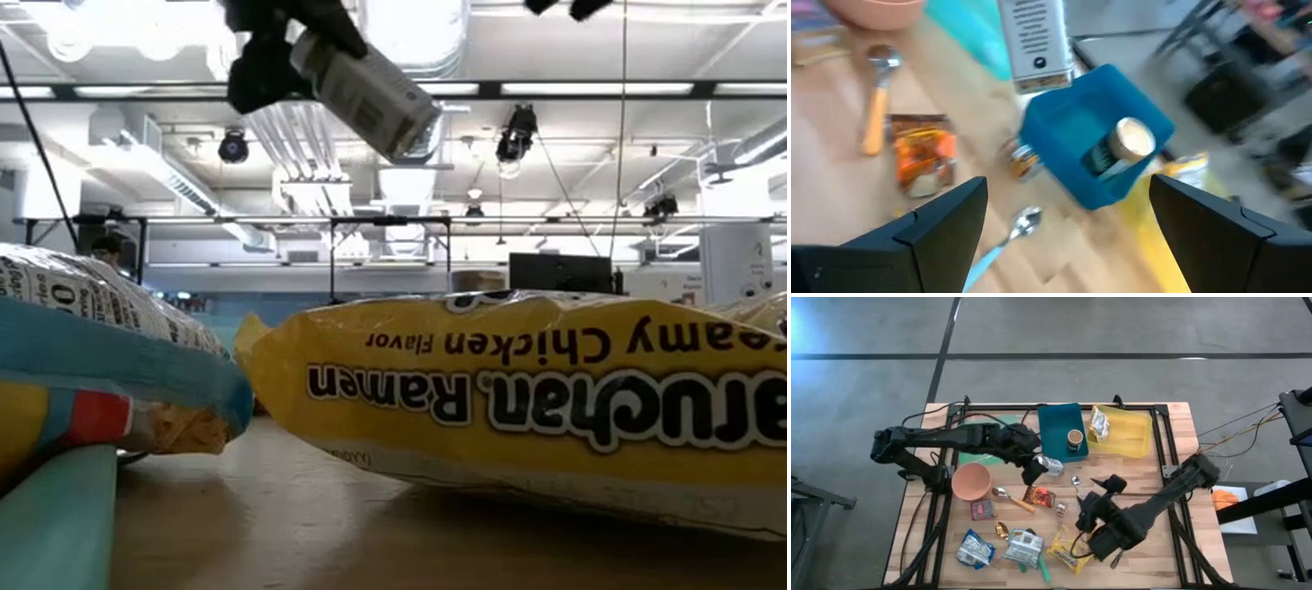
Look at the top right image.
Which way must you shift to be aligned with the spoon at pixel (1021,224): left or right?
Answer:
Left, I think.
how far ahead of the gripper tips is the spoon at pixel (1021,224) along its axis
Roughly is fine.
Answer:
Something like 18 cm.
